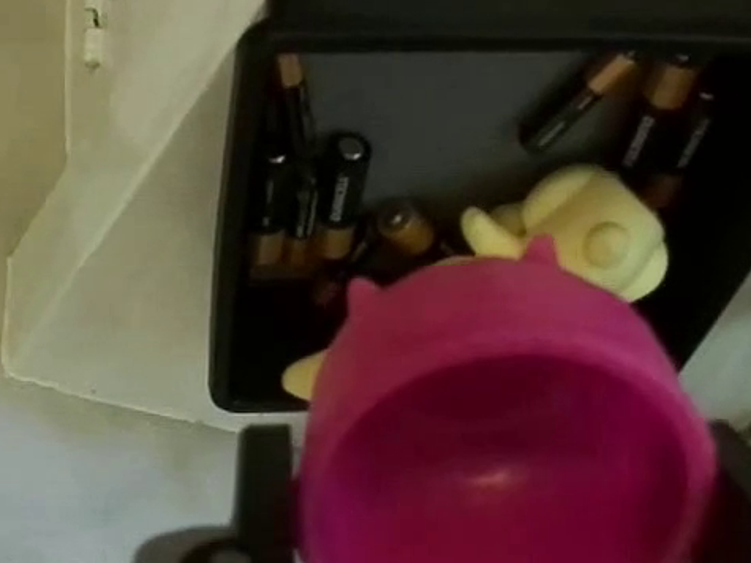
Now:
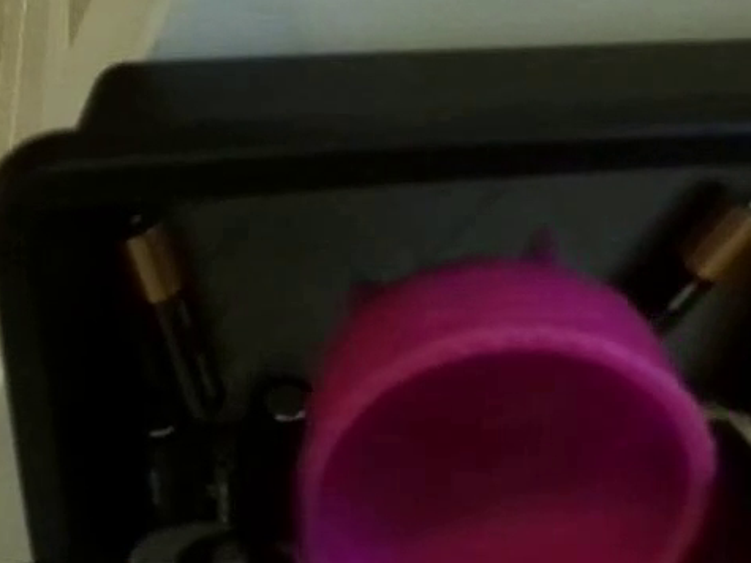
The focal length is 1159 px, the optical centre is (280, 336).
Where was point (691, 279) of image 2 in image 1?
[590, 93]
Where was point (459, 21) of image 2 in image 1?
out of view
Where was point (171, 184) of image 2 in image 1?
[332, 42]
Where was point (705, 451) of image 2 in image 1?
on the gripper
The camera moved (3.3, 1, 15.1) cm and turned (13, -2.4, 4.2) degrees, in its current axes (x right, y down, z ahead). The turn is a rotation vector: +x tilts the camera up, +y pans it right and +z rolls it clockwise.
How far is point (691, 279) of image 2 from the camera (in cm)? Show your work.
In image 1: (590, 93)
Lens distortion: small
With the camera's turn undone = (590, 93) rotated by (-13, 2.4, -4.2) degrees = (626, 335)
Disparity in x = 626 - 691 = -65 px
Pixels from centre = 626 - 280 = 346 px
Depth = (focal length × move right - pixels from centre × move ahead) / disparity = (1159 × 3.3 - 346 × 15.1) / (-65) = (3824.7 - 5224.6) / (-65) = -1399.9 / (-65) = 21.5 cm
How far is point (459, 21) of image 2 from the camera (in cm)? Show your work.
In image 1: out of view, so can't triangulate
Depth ≈ 17.2 cm
